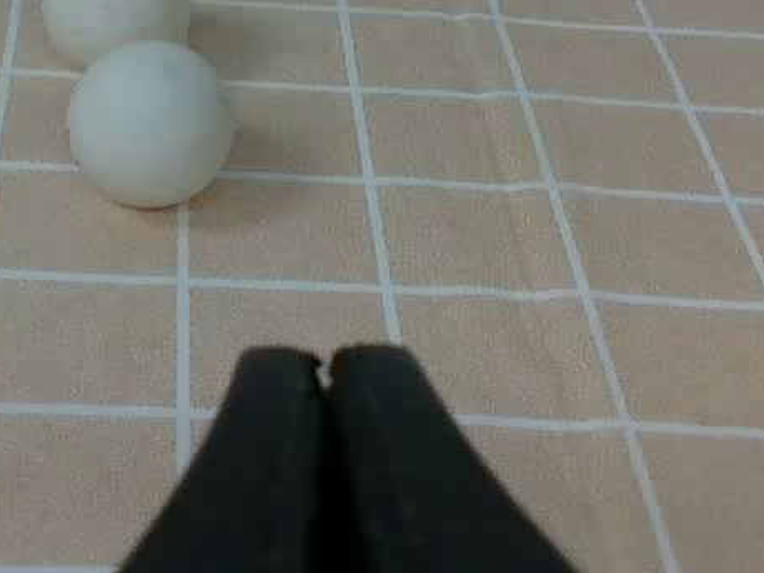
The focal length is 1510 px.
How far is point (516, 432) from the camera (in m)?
0.32
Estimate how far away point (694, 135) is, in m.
0.42
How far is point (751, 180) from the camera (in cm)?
40.4
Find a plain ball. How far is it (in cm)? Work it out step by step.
Pixel: (150, 120)
Edge pixels: (112, 50), (186, 199)
Size in pixels = sqrt((186 - 112)^2 + (199 - 50)^2) = 166 px
Physical size ≈ 4.0 cm
Depth = focal length * physical size / size in pixels = 1510 * 4.0 / 166 = 36.4 cm
